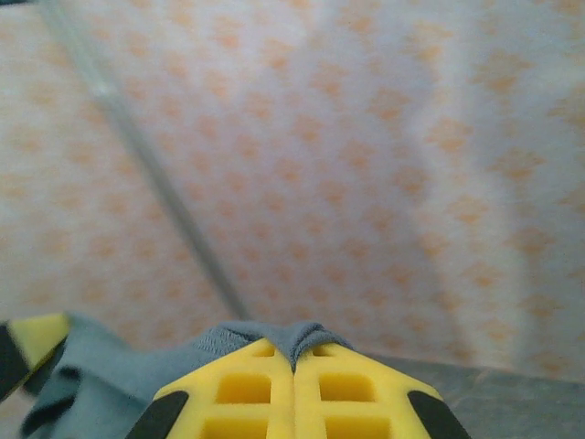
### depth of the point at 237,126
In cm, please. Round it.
65 centimetres.

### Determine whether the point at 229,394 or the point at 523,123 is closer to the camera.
That would be the point at 229,394.

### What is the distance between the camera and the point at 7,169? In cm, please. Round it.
63 centimetres from the camera.

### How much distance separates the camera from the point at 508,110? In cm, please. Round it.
About 43 centimetres.

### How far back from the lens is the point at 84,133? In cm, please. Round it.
Its depth is about 73 centimetres.

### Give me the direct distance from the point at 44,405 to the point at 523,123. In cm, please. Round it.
Straight line: 53 centimetres.

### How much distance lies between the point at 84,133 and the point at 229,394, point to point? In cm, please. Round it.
~81 centimetres

